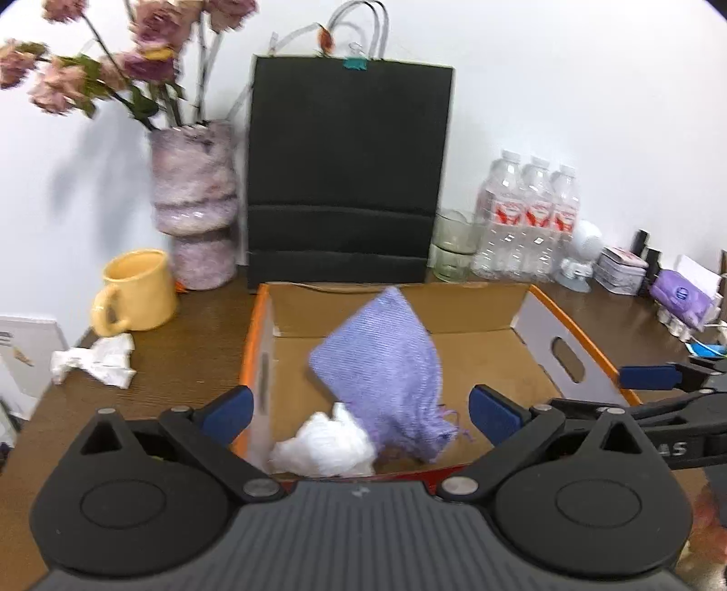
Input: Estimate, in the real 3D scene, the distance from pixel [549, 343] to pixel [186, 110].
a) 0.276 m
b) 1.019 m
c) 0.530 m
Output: c
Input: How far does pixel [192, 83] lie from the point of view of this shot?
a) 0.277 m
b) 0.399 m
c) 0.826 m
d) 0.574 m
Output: b
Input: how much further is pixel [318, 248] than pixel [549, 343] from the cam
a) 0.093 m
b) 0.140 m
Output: a
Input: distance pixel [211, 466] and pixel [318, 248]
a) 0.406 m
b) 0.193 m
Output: a
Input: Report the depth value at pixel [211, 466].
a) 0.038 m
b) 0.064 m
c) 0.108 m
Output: b
